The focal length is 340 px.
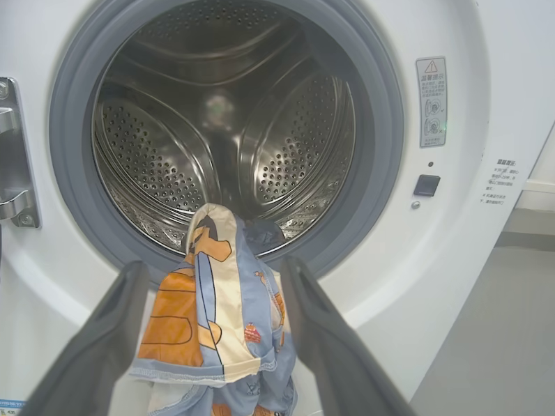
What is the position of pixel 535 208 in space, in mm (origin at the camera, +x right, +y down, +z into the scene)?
(1062, 6, 1563)

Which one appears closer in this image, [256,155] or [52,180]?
[52,180]

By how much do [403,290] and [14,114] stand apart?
43.1 cm

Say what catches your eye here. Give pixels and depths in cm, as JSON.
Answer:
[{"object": "clothes", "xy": [210, 325], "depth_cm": 34.3}]

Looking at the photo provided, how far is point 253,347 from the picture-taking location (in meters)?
0.349

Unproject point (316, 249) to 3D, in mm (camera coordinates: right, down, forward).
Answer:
(44, 47, 400)

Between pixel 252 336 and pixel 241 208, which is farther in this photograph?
pixel 241 208

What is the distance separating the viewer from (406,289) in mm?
409

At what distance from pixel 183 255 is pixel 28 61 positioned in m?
0.270

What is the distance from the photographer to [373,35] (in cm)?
30.6

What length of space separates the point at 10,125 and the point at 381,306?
424 millimetres

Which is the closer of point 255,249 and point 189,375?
point 189,375

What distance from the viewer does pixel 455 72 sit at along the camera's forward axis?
334mm

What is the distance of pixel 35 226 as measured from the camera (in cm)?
31.0

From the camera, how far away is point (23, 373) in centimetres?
35.9

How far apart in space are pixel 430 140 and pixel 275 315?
23.3 centimetres

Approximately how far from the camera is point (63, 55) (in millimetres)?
263

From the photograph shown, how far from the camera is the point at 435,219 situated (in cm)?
39.3
